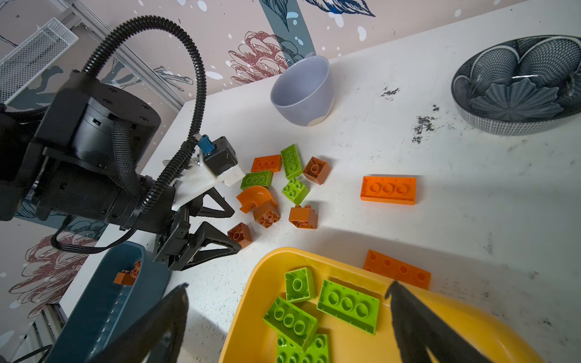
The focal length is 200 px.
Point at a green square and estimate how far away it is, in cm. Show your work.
Location: (299, 277)
Endpoints: (286, 287), (313, 282)
Span in the image = √((313 − 286)² + (287 − 282)²) = 27 px
Real span ≈ 3.5 cm
Depth = focal length × real span ÷ span in the image = 200 × 3.5 ÷ 27 = 25.9 cm
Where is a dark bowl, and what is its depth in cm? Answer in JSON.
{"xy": [517, 85], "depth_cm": 24.1}
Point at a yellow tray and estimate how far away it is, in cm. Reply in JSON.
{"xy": [251, 341], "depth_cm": 23.8}
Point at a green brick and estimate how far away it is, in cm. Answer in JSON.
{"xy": [343, 303], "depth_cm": 23.1}
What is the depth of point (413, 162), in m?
0.279
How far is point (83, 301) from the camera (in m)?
0.393
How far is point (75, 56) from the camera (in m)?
0.614
